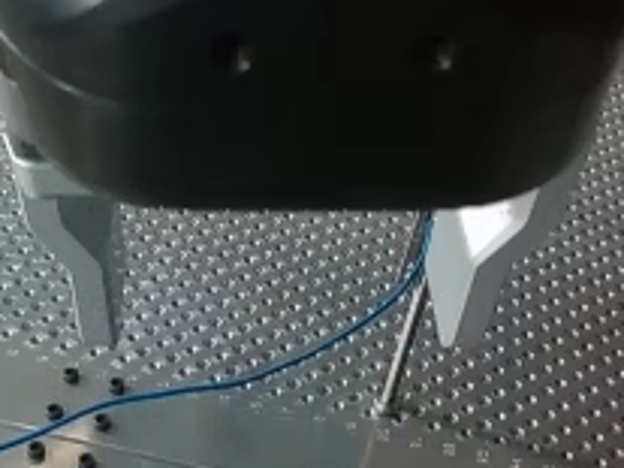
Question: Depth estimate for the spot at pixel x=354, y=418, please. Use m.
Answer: approx. 0.570 m

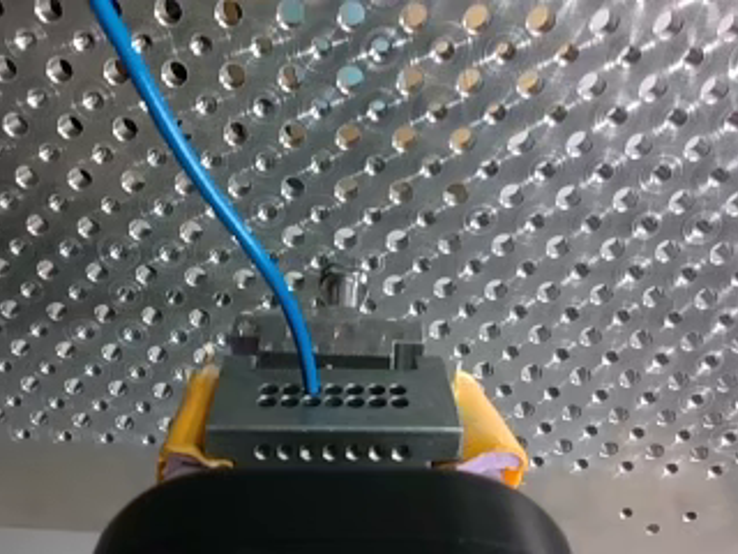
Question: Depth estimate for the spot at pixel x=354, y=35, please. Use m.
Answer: approx. 0.232 m

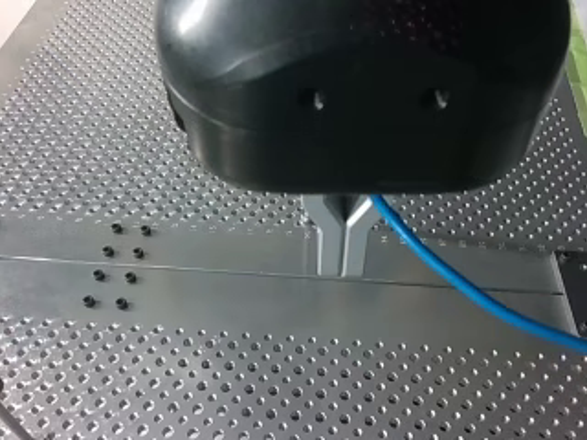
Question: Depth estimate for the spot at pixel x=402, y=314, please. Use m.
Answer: approx. 0.514 m

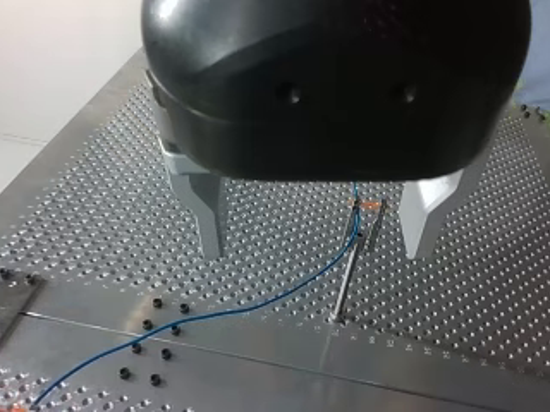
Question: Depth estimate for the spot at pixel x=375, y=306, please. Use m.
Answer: approx. 0.600 m

